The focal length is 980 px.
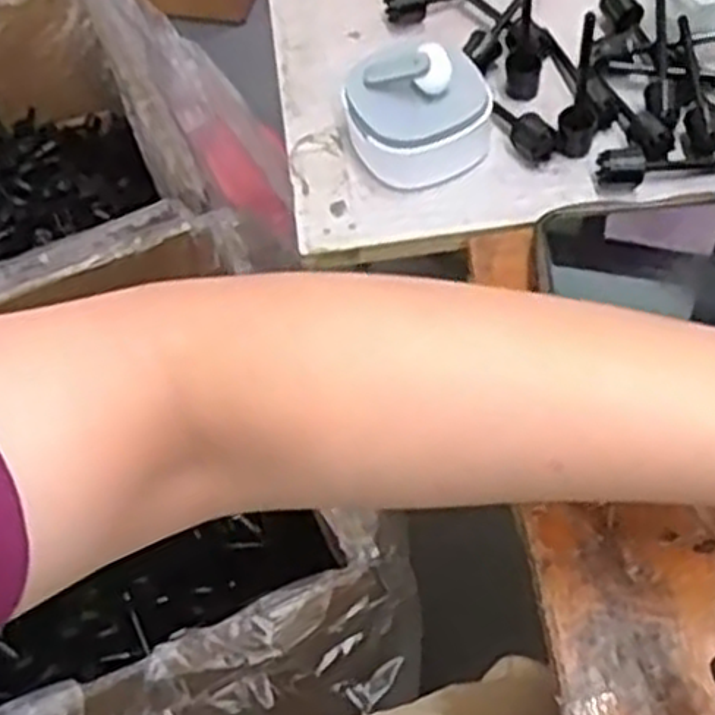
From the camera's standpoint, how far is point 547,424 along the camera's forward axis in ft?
0.78

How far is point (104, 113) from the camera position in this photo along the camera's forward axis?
1028mm

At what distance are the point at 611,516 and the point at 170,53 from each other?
821 millimetres

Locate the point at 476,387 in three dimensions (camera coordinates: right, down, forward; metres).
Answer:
(0.029, 0.008, 0.238)

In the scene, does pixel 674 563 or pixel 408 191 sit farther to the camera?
pixel 408 191

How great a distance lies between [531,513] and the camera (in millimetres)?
316

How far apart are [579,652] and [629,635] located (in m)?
0.02

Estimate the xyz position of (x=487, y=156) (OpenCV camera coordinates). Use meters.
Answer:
(0.053, -0.081, 0.398)

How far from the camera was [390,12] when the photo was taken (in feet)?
1.45

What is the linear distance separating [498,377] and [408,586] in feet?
1.30

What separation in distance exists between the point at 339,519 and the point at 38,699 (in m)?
0.20

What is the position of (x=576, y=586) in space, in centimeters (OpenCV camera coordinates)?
(6.9, 7.3, 30.1)

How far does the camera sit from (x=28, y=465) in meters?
0.23

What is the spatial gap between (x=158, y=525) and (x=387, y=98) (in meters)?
0.20

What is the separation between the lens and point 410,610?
2.018 ft

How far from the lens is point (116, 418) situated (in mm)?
234

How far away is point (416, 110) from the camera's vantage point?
385 mm

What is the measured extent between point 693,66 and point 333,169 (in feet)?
0.50

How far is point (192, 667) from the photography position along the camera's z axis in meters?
0.56
